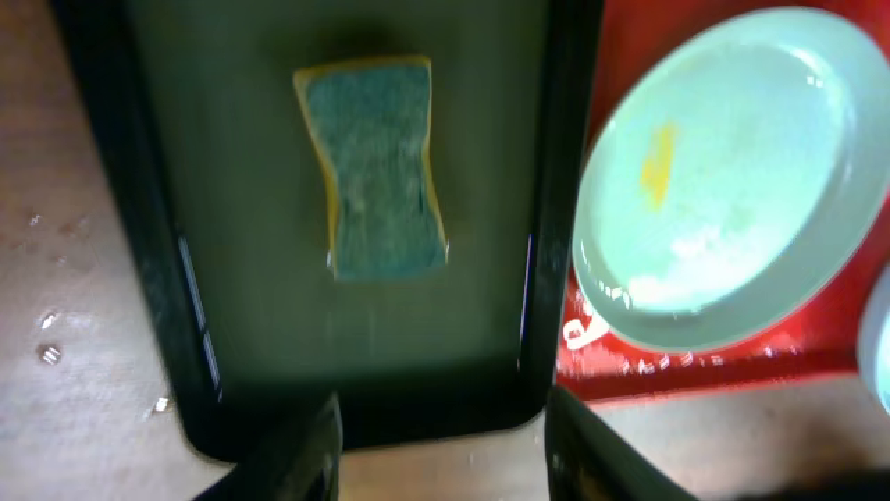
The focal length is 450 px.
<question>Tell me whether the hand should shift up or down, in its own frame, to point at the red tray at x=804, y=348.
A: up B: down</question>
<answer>B</answer>
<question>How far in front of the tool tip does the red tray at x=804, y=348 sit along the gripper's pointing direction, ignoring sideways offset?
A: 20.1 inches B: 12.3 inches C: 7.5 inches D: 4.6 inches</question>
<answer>C</answer>
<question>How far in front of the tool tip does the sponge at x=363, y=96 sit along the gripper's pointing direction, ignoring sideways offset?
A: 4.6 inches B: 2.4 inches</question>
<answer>A</answer>
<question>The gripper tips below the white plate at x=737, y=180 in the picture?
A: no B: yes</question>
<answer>B</answer>
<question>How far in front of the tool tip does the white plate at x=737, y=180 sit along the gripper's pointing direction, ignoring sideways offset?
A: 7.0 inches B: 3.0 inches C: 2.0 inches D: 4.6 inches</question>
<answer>A</answer>
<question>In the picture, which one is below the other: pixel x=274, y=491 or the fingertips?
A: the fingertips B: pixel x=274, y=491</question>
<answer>B</answer>
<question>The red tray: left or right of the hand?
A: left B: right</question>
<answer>B</answer>
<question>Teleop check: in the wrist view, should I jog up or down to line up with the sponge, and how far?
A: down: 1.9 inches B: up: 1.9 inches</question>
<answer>B</answer>
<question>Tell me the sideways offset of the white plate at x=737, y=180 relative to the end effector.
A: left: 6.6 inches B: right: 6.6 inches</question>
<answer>B</answer>
